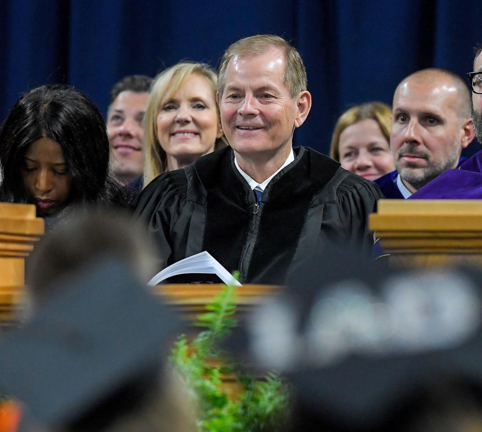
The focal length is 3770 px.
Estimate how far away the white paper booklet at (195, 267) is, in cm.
673.3
